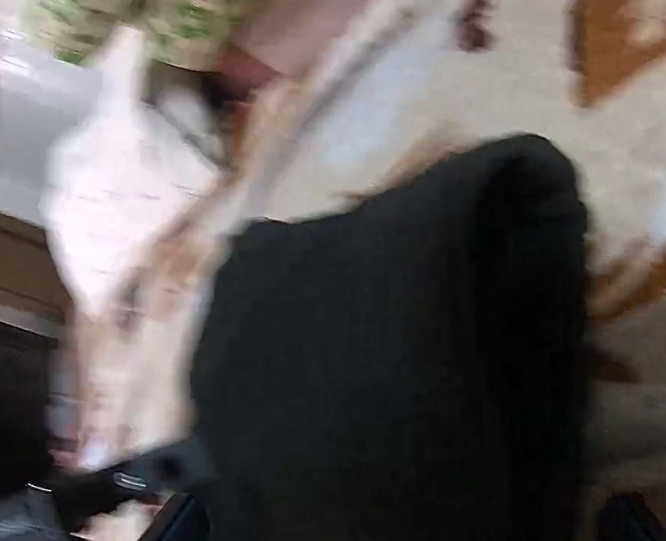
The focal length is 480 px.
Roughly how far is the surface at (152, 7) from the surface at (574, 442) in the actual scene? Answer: I get 18.9 inches.
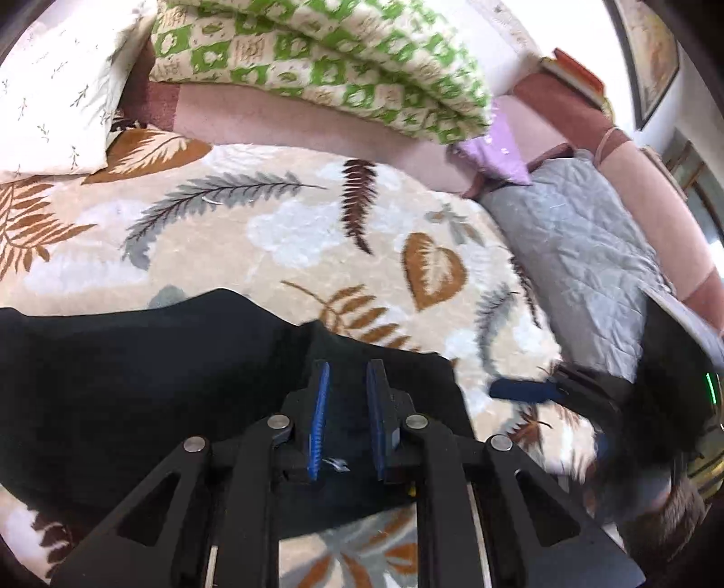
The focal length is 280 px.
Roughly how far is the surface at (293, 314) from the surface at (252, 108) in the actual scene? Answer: I get 11.5 inches.
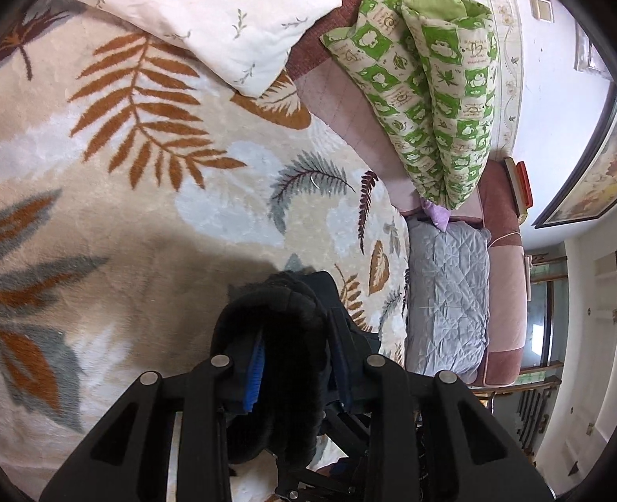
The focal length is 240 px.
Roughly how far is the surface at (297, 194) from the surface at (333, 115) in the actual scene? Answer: I get 7.7 inches.
